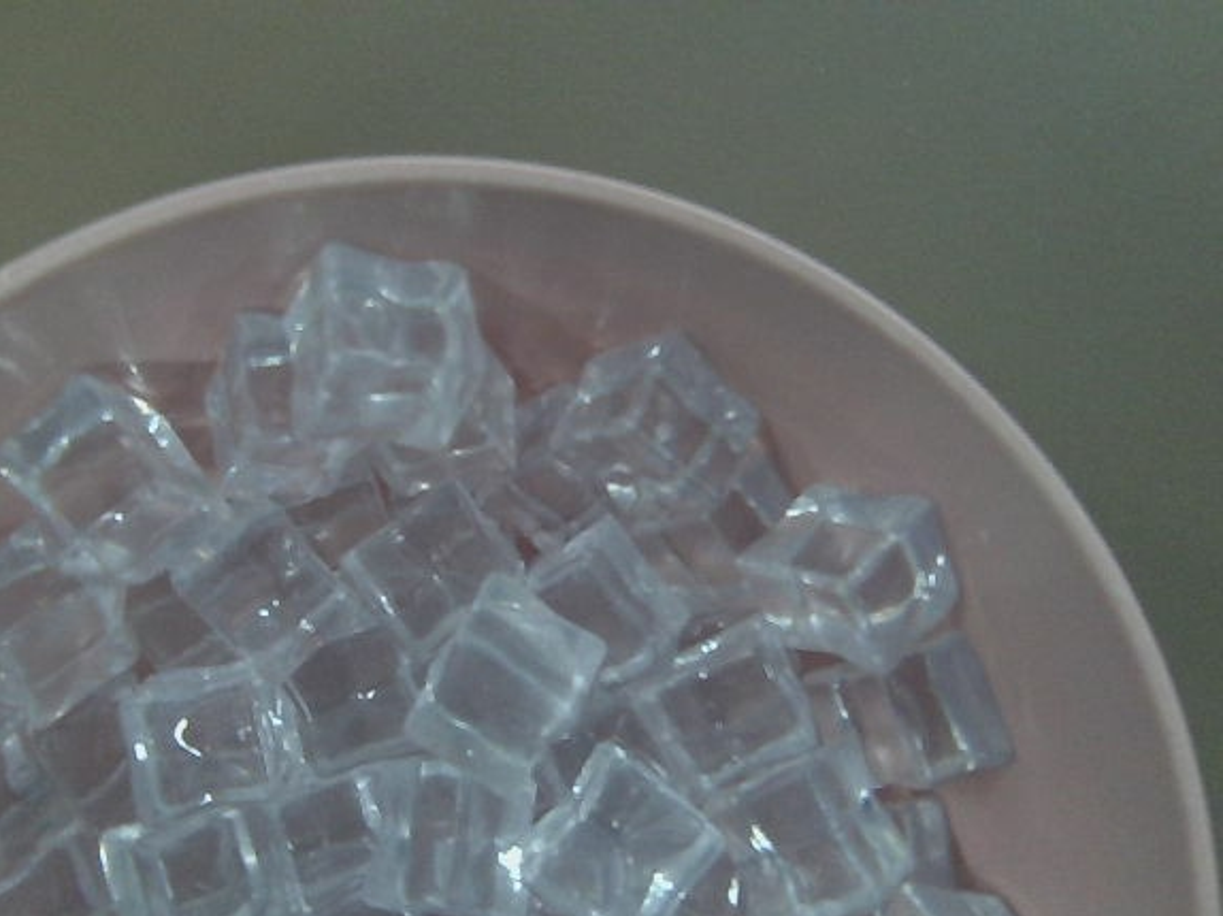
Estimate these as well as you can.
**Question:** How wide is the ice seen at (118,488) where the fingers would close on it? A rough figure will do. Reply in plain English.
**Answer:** Something like 2 cm.

